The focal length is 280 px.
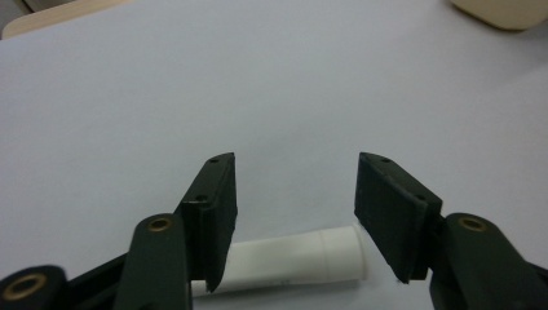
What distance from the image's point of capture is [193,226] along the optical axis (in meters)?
0.07

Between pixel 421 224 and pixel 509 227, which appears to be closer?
pixel 421 224

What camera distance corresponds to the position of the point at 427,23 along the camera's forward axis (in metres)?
0.25

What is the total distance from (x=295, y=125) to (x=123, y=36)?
0.662 ft

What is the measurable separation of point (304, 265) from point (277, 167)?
69mm

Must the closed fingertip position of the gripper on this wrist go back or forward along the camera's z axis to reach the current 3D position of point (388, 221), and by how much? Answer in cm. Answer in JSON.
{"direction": "back", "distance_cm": 3.1}

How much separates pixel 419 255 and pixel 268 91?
168 millimetres

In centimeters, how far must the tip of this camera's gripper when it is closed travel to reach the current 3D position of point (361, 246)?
4.6

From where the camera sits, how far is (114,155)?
192 mm

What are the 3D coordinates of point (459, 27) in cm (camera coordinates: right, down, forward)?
(16.2, -11.1, 24.2)

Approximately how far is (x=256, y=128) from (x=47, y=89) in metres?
0.19

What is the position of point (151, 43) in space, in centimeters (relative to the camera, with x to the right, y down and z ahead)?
(-11.5, -10.5, 26.2)

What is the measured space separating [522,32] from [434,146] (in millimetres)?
152

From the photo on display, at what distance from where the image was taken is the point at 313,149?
18.5cm

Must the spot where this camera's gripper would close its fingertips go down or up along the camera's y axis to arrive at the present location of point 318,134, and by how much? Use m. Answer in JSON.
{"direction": "up", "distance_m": 0.021}

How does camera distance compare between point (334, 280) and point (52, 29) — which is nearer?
point (334, 280)

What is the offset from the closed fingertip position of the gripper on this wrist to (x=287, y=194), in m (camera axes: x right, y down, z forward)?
(-0.001, 0.016, 0.055)

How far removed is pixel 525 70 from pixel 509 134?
0.07 metres

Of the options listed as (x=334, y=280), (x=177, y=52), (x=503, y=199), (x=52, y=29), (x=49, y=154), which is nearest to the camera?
(x=334, y=280)

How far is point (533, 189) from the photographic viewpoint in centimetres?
15.9

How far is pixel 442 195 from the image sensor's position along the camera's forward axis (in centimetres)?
16.0

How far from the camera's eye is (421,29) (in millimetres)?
245

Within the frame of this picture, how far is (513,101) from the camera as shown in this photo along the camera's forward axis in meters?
0.19

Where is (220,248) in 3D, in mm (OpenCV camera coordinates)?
(-14, 25, 75)

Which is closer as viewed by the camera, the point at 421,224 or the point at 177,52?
the point at 421,224

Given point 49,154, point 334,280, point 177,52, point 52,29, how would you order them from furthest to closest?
point 52,29
point 177,52
point 49,154
point 334,280

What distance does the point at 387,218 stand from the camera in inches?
3.27
